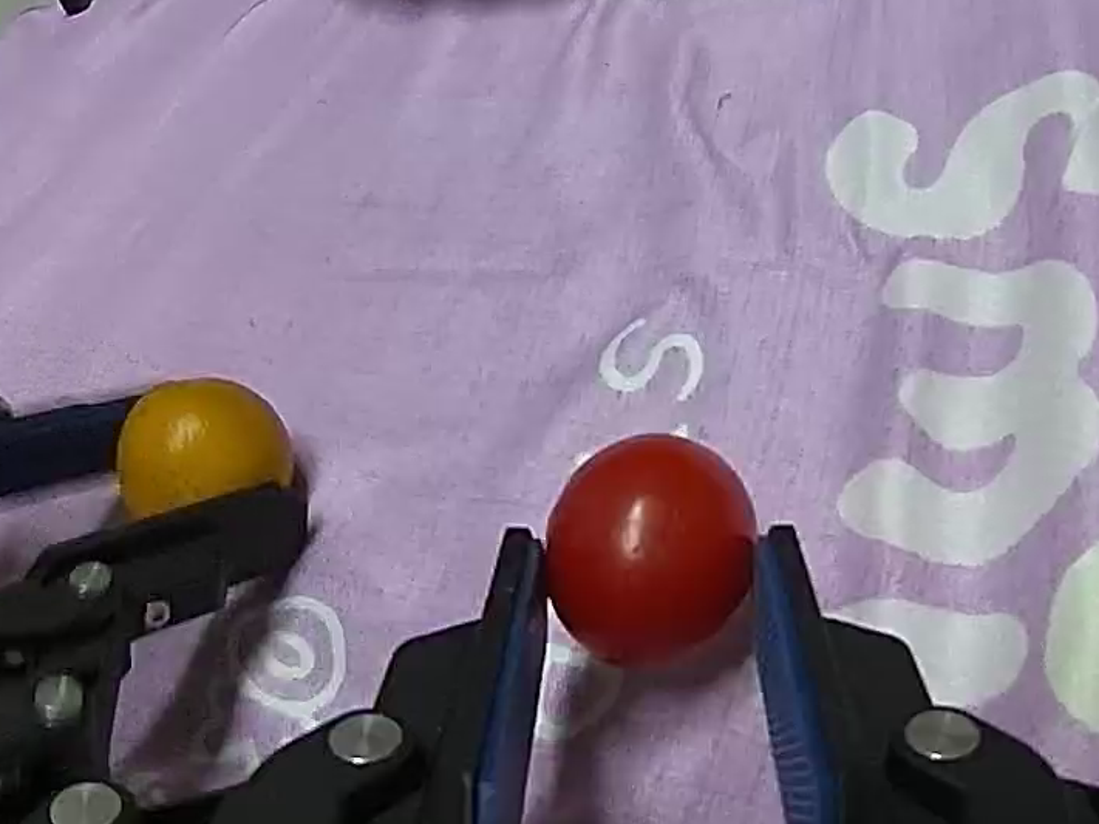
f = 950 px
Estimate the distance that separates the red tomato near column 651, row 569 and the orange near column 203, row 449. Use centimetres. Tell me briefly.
Roughly 9.4 cm.
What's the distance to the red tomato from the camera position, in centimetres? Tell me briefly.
11.6 cm.
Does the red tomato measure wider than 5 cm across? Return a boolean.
false
